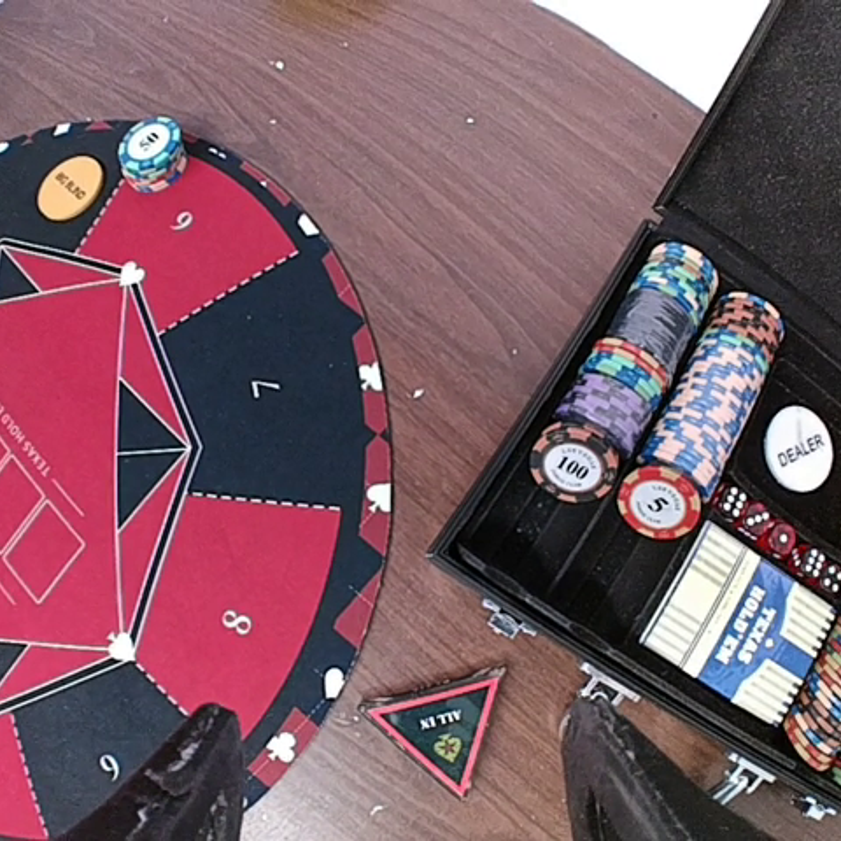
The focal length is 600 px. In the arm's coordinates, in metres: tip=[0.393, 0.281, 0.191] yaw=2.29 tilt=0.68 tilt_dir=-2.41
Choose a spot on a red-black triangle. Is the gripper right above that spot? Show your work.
Red-black triangle: at (438, 726)
Where the gripper would land: (407, 636)
Gap right in the picture ~ 0.013 m
Gap up in the picture ~ -0.042 m
Picture right, in the arm's axes = (cos(yaw), sin(yaw)) = (cos(2.29), sin(2.29)) = (-0.659, 0.752)
Picture up, in the arm's axes = (-sin(yaw), cos(yaw)) = (-0.752, -0.659)
Move = gap right * picture right + gap up * picture up = 0.013 * (-0.659, 0.752) + (-0.042) * (-0.752, -0.659) = (0.023, 0.037) m
New position = tip + move = (0.393, 0.281) + (0.023, 0.037) = (0.416, 0.318) m
Distance to move = sqrt(0.023**2 + 0.037**2) = 0.044 m
Lined up (within 0.02 m)? 0.044 >= 0.02, so no
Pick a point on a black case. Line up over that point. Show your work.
Black case: at (808, 184)
Where the gripper would land: (407, 636)
Gap right in the picture ~ 0.198 m
Gap up in the picture ~ 0.188 m
Picture right, in the arm's axes = (cos(yaw), sin(yaw)) = (cos(2.29), sin(2.29)) = (-0.659, 0.752)
Picture up, in the arm's axes = (-sin(yaw), cos(yaw)) = (-0.752, -0.659)
Move = gap right * picture right + gap up * picture up = 0.198 * (-0.659, 0.752) + 0.188 * (-0.752, -0.659) = (-0.272, 0.025) m
New position = tip + move = (0.393, 0.281) + (-0.272, 0.025) = (0.121, 0.306) m
Distance to move = sqrt((-0.272)**2 + 0.025**2) = 0.273 m
Lined up before moving (within 0.02 m)? 0.273 >= 0.02, so no
